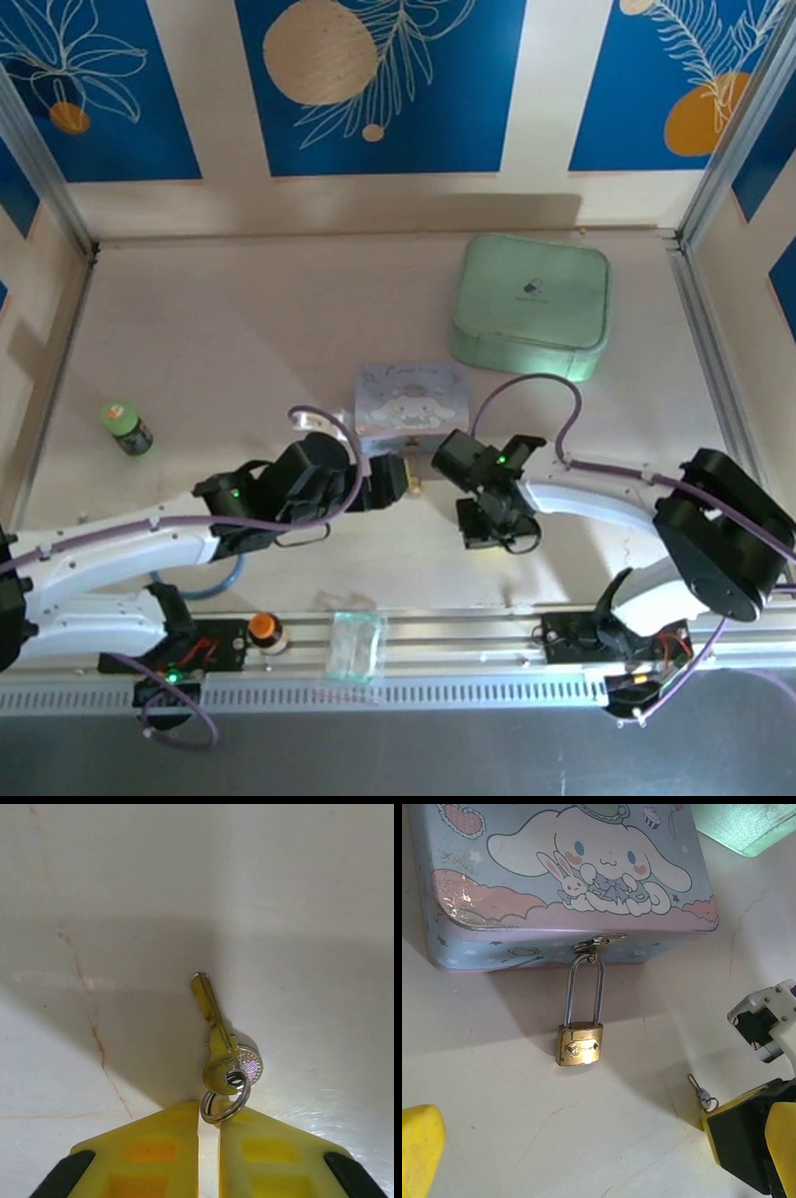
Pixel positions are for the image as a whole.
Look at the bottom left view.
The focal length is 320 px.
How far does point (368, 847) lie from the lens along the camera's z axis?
0.200ft

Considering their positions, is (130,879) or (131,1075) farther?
(131,1075)

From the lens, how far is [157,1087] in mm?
89

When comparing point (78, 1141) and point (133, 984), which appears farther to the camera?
point (78, 1141)

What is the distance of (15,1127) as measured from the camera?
99 mm

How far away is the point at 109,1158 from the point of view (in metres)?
0.061

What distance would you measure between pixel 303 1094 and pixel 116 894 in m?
0.070

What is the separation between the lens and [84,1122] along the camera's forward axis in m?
0.097

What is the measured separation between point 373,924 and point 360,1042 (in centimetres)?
3.0

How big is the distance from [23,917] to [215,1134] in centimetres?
7.7

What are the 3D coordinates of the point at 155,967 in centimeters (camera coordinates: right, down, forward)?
(-0.9, -0.8, 7.4)

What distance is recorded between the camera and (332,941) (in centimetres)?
6.9

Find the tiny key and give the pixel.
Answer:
(218, 1025)

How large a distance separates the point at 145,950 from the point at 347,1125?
76mm

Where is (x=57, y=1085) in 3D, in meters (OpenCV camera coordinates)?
(-0.039, 0.024, 0.091)

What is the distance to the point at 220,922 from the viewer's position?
0.226 feet

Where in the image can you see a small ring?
(222, 1106)

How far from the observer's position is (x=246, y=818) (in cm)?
6.0
